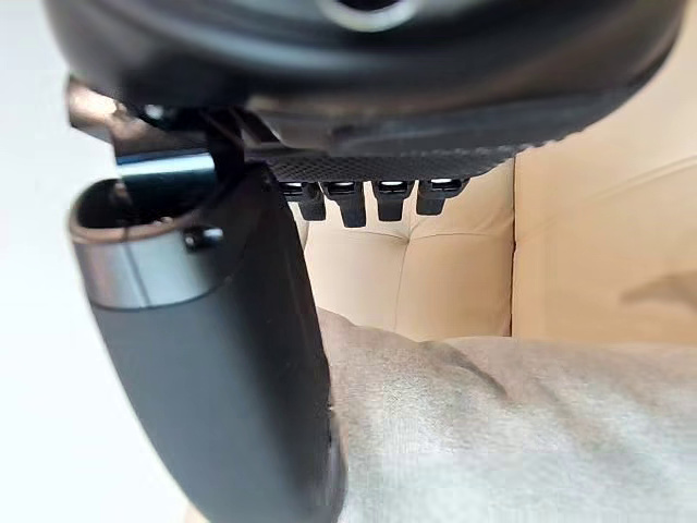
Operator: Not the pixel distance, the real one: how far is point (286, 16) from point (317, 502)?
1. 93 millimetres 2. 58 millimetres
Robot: 1
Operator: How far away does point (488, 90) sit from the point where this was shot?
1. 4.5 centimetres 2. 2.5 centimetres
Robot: 1
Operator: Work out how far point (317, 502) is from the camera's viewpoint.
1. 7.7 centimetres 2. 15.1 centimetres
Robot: 1
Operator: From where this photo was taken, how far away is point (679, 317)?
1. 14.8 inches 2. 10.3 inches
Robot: 2
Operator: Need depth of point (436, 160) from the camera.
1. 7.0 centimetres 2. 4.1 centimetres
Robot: 1
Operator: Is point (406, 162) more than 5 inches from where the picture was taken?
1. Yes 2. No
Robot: 2
